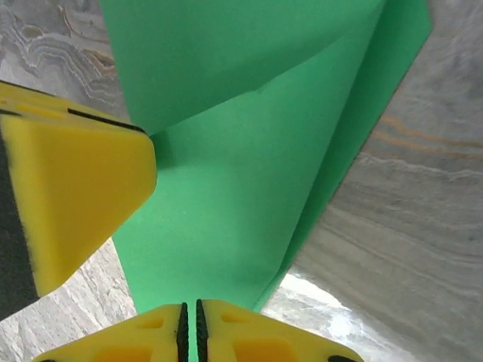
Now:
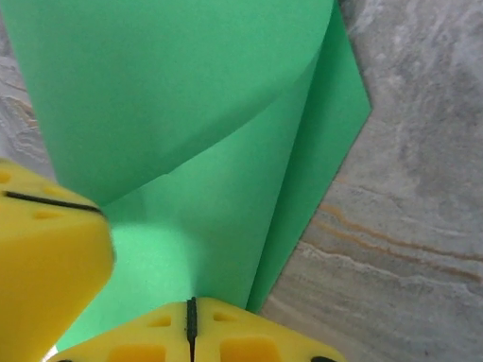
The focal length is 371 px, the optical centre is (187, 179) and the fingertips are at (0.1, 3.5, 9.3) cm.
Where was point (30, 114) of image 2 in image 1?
[105, 63]
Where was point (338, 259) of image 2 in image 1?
[393, 164]
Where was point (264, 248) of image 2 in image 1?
[319, 171]
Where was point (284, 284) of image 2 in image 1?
[341, 192]
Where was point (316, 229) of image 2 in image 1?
[374, 138]
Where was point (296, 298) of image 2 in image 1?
[352, 203]
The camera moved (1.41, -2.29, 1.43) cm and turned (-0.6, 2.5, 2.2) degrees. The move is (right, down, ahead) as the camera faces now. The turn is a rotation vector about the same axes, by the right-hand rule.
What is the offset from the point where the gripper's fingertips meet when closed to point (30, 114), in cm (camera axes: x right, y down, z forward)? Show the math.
In image 1: (105, 63)
Lens distortion: small
With the camera's turn undone = (105, 63) rotated by (0.6, -2.5, -2.2) degrees = (83, 61)
Shift in x = 83 − 30 = 53 px
Pixels from centre = 83 − 187 = -104 px
Depth = (focal length × move right − pixels from centre × move ahead) ÷ shift = (371 × 1.41 − (-104) × 1.43) ÷ 53 = (523.11 − (-148.72)) ÷ 53 = 671.83 ÷ 53 = 12.7 cm
Right of the camera = (x − centre x) × depth ÷ focal length = (30 − 187) × 12.7 ÷ 371 = -5.4 cm
Down from the camera = (y − centre y) × depth ÷ focal length = (114 − 179) × 12.7 ÷ 371 = -2.2 cm
Offset = (right, down, depth) − fingertips = (-5.4, -2.2, 12.7) − (0.1, 3.5, 9.3) = (-5.5, -5.7, 3.4) cm
Is that point where the fingertips would close? no
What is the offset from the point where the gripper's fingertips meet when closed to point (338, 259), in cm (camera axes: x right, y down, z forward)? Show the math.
In image 1: (393, 164)
Lens distortion: small
With the camera's turn undone = (393, 164) rotated by (0.6, -2.5, -2.2) degrees = (372, 153)
Shift in y = 153 − 259 = -106 px
Pixels from centre = 153 − 179 = -26 px
Depth = (focal length × move down − pixels from centre × move ahead) ÷ shift = (371 × (-2.29) − (-26) × 1.43) ÷ (-106) = (-849.59 − (-37.18)) ÷ (-106) = -812.41 ÷ (-106) = 7.7 cm
Right of the camera = (x − centre x) × depth ÷ focal length = (338 − 187) × 7.7 ÷ 371 = 3.1 cm
Down from the camera = (y − centre y) × depth ÷ focal length = (259 − 179) × 7.7 ÷ 371 = 1.7 cm
Offset = (right, down, depth) − fingertips = (3.1, 1.7, 7.7) − (0.1, 3.5, 9.3) = (3.0, -1.8, -1.6) cm
Is that point where the fingertips would close? no
